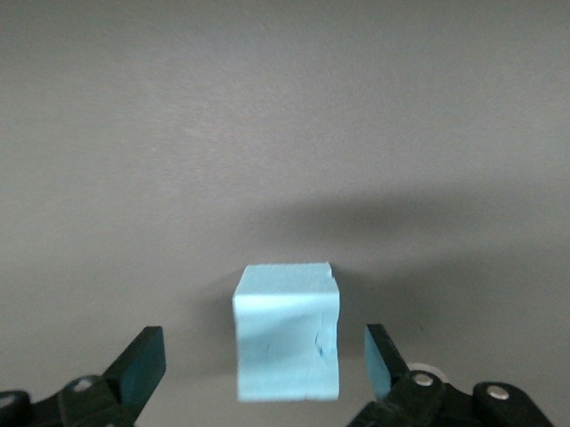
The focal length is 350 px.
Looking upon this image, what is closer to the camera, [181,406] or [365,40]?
[365,40]

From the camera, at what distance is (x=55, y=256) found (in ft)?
0.79

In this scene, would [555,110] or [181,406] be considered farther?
[181,406]

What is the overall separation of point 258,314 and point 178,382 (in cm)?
11.7

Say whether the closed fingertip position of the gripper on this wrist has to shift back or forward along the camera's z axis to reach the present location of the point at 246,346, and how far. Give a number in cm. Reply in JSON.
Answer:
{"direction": "forward", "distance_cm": 2.1}

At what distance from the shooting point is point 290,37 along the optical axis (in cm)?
22.0

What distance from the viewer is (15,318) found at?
0.25m

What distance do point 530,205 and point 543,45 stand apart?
0.332 feet

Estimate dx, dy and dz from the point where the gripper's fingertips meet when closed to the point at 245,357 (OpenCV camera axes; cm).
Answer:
(-1.3, 1.3, 2.2)

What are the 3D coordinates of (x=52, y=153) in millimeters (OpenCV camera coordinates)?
(-161, -44, 233)

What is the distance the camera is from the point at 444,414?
9.8 centimetres

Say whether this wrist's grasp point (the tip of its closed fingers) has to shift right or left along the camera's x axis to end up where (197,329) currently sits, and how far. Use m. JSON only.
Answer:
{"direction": "left", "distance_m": 0.054}

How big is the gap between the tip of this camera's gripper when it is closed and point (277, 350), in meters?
0.02

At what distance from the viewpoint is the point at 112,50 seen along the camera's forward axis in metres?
0.22

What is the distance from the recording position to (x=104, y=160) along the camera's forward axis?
233mm

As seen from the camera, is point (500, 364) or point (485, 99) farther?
point (500, 364)

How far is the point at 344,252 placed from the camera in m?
0.24

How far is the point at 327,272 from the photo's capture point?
0.22 m

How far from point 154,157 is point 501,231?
24.0 cm

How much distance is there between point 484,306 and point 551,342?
0.06 metres

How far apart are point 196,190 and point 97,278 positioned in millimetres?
96

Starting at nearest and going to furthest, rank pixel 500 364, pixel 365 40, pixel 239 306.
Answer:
pixel 239 306 < pixel 365 40 < pixel 500 364

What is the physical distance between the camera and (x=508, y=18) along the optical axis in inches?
8.47

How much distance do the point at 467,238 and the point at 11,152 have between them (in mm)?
316

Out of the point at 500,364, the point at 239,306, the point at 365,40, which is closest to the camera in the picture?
the point at 239,306

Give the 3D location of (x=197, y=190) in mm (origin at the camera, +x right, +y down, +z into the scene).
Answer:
(-61, -18, 234)

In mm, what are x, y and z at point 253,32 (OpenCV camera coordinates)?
(-22, -119, 220)
